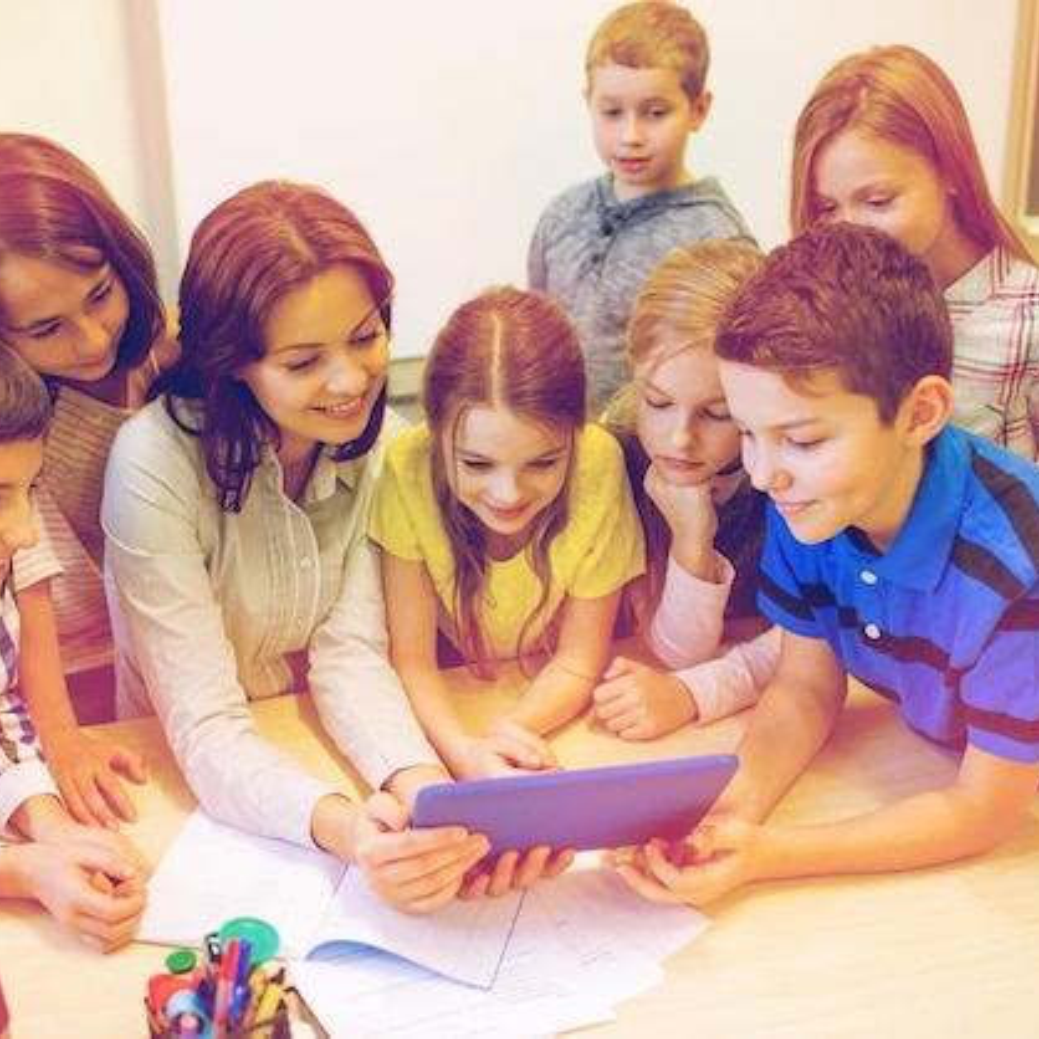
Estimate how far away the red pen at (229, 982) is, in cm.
86.2
